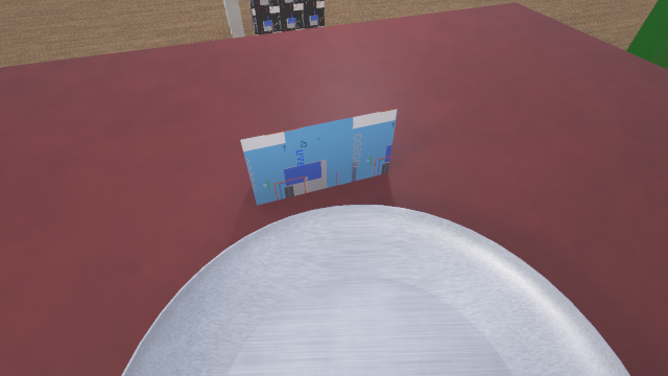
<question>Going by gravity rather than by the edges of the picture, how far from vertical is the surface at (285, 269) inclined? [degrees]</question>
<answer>69°</answer>
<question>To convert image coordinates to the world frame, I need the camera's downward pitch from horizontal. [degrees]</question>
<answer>45°</answer>
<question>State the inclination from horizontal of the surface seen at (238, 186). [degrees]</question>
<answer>0°</answer>
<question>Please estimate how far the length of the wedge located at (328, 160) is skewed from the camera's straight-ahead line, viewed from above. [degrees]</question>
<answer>71°</answer>
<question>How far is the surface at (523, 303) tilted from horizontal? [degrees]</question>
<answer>31°</answer>
